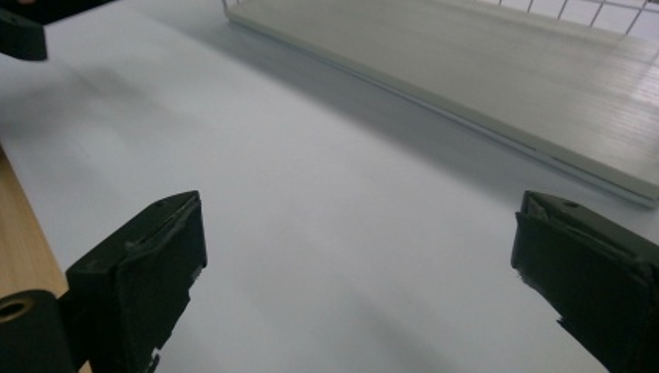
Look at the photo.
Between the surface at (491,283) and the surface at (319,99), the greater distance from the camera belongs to the surface at (319,99).
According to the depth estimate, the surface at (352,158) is two hundred twenty-four millimetres from the camera.
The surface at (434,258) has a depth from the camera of one hundred seventy-four millimetres.
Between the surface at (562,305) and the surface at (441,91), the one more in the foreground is the surface at (562,305).
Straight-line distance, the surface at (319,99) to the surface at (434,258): one hundred fifty-five millimetres.
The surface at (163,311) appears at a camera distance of seventy millimetres.
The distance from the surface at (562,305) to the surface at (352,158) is one hundred fifty-nine millimetres.
